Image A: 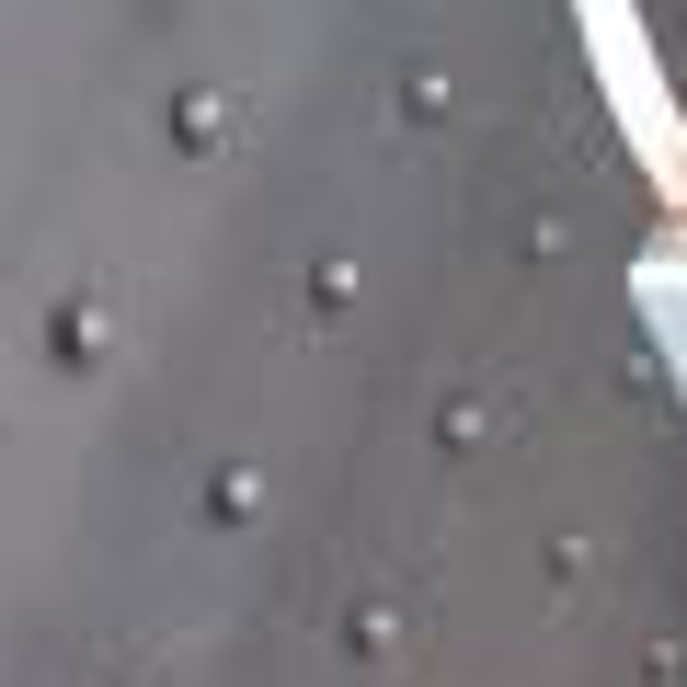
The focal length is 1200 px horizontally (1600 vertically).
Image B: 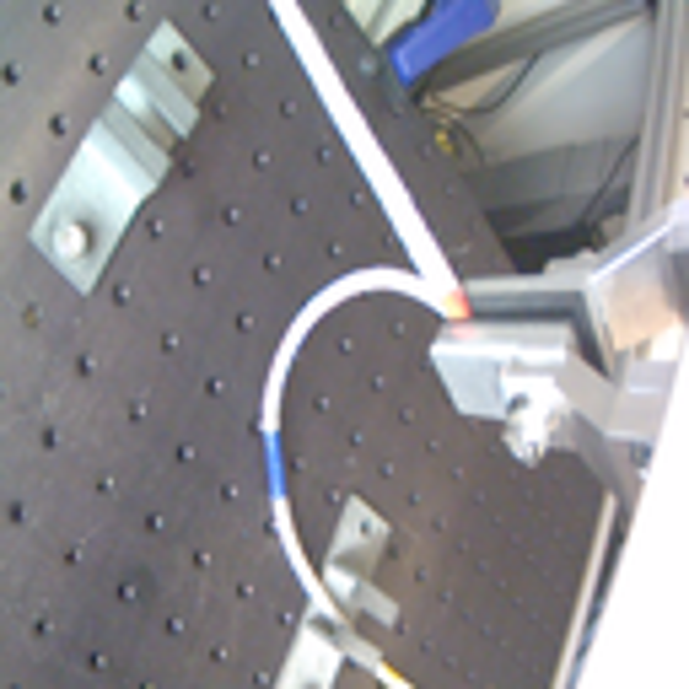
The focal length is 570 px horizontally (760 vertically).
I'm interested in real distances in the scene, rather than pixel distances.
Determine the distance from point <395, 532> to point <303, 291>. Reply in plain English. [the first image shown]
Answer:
distance from point <395, 532> to point <303, 291> is roughly 2.7 centimeters
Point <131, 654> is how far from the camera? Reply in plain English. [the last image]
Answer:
Point <131, 654> appears at a camera distance of 21.3 centimeters.
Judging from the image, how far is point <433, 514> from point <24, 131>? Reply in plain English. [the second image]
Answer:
The estimated distance from point <24, 131> to point <433, 514> is 25.5 centimeters.
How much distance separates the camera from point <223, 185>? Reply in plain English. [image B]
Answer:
The distance from the camera to point <223, 185> is 23.9 centimeters.
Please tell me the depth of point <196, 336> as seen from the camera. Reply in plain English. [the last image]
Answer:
The depth of point <196, 336> is 23.2 centimeters.
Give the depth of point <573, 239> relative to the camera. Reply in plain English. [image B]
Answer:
Point <573, 239> sits 109.3 centimeters from the camera.
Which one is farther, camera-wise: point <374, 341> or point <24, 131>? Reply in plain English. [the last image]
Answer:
Depth comparison of point <374, 341> and point <24, 131>: the farther is point <374, 341>.
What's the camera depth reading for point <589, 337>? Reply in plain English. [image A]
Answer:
From where the picture was taken, point <589, 337> is about 17.7 centimeters away.
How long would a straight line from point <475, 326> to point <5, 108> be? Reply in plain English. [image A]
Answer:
Going straight from point <475, 326> to point <5, 108> covers 6.9 centimeters.
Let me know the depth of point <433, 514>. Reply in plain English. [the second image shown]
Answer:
Point <433, 514> is at a depth of 31.8 centimeters.
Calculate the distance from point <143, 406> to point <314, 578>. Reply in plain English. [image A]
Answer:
The vector from point <143, 406> to point <314, 578> has a length of 2.9 centimeters.
